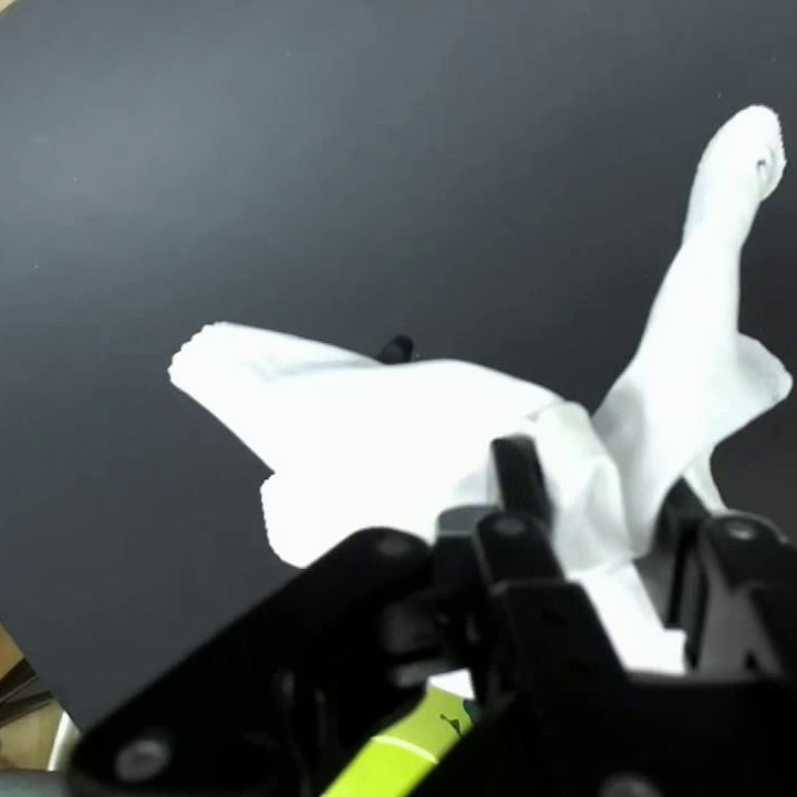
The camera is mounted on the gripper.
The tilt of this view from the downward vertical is 28 deg.
